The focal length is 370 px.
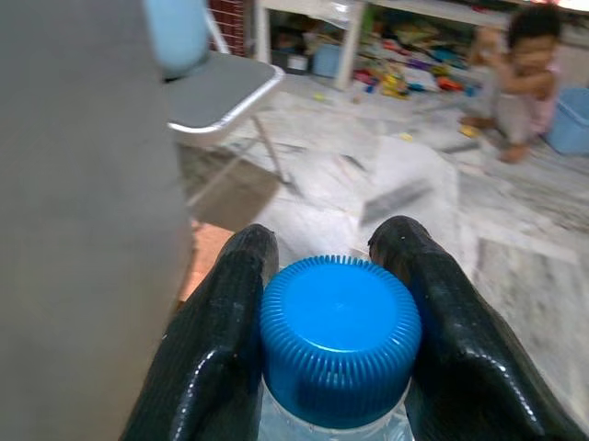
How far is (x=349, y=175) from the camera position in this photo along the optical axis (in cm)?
135.8

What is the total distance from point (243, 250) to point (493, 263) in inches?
48.16

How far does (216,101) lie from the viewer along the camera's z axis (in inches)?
34.43

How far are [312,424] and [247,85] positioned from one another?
945mm

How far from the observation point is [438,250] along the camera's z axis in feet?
0.26

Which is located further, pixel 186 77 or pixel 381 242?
pixel 186 77

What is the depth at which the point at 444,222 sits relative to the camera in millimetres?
1229

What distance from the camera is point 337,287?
0.07 m

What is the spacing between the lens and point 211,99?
87.9 cm

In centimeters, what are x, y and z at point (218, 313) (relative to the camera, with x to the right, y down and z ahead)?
(-1.2, 1.6, 6.1)

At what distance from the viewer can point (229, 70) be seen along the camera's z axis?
0.98m

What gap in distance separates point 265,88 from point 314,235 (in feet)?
1.48

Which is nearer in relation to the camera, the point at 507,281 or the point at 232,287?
the point at 232,287

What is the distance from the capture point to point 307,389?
0.06 meters

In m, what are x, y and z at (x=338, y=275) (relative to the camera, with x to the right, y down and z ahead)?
(0.009, 0.011, 0.074)

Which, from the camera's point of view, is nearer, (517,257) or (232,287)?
(232,287)

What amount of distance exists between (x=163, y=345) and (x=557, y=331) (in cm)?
120.2

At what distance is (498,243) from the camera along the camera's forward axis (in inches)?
46.75

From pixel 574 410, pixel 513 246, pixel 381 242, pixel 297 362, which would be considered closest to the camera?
pixel 297 362

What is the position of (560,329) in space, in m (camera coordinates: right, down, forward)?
(0.707, 0.299, 0.992)

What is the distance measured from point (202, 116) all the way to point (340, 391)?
0.84 meters

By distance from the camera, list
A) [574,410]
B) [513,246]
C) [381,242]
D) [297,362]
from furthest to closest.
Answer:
[513,246], [574,410], [381,242], [297,362]
